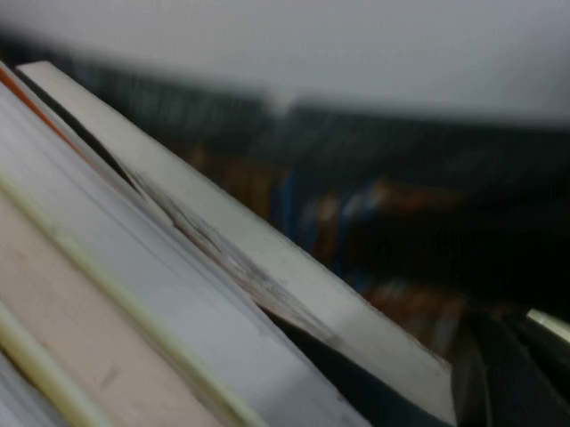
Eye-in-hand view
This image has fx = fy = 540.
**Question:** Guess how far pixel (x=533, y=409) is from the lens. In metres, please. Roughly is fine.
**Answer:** 0.08 metres

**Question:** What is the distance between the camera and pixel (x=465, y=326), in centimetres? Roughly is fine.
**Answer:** 11 centimetres

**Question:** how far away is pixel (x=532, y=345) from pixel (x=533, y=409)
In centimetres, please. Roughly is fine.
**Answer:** 2 centimetres

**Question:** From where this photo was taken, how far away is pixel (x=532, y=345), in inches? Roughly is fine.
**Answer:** 4 inches

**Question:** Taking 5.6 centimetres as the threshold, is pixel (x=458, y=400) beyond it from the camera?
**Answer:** yep

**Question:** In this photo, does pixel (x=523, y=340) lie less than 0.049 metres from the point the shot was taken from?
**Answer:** nope

